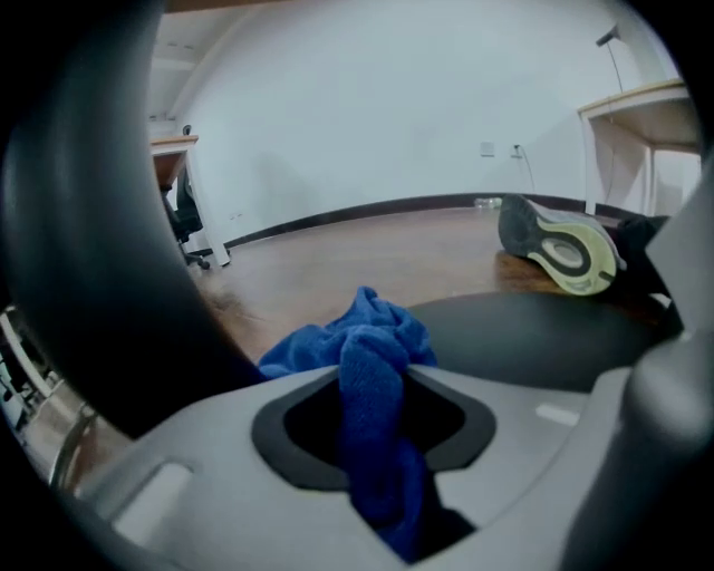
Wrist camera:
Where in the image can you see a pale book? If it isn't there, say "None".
None

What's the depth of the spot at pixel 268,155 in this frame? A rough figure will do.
1.05 m

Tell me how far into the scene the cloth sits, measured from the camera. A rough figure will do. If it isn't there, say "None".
0.10 m

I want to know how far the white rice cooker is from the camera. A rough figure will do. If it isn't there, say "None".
None

